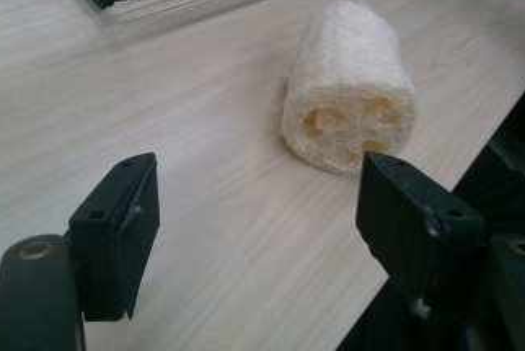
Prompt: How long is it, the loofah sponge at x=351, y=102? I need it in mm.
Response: around 90 mm

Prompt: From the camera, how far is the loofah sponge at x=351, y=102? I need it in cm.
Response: around 16.1 cm

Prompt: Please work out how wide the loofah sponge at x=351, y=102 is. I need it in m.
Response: around 0.061 m

